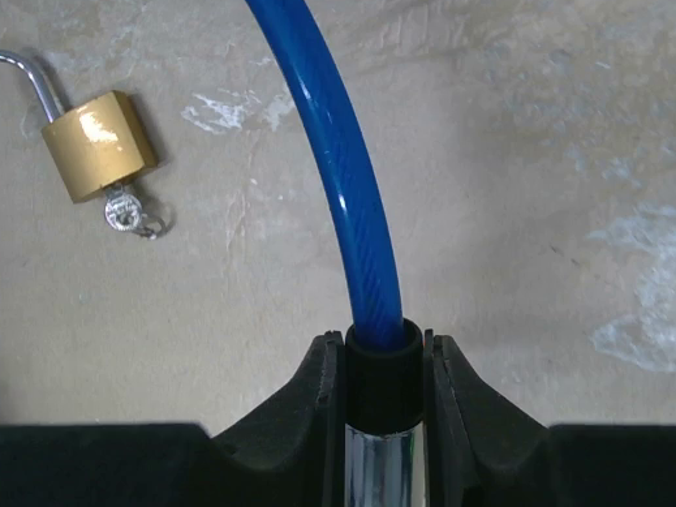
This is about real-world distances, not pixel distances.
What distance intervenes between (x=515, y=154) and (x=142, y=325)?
16.6 cm

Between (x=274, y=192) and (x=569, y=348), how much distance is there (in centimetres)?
12.3

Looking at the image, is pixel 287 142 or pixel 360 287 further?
pixel 287 142

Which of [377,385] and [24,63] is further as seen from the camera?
[24,63]

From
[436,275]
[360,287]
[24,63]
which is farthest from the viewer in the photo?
[24,63]

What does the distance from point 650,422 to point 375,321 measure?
0.13 metres

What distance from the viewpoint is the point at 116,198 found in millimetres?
228

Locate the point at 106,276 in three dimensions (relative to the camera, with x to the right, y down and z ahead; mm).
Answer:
(-96, 10, 247)

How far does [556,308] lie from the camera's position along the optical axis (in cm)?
19.4

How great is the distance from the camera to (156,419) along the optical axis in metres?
0.26

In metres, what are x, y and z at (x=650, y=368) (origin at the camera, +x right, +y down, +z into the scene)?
(0.110, 0.040, 0.189)

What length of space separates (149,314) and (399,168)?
0.402 feet

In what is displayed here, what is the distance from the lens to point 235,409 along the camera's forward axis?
0.795 ft

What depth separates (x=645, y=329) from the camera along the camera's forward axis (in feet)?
0.61

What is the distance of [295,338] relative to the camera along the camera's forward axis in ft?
0.74

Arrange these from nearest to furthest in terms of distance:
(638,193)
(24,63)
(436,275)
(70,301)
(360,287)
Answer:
(360,287), (638,193), (436,275), (24,63), (70,301)

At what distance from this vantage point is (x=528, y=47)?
0.18 m

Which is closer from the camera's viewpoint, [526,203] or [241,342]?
[526,203]

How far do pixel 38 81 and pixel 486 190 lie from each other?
175mm

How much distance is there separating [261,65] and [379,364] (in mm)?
126

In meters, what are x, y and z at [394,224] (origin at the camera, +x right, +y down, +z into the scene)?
(0.021, -0.010, 0.205)

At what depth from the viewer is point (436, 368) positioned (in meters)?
0.11

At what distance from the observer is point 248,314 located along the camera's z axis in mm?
231
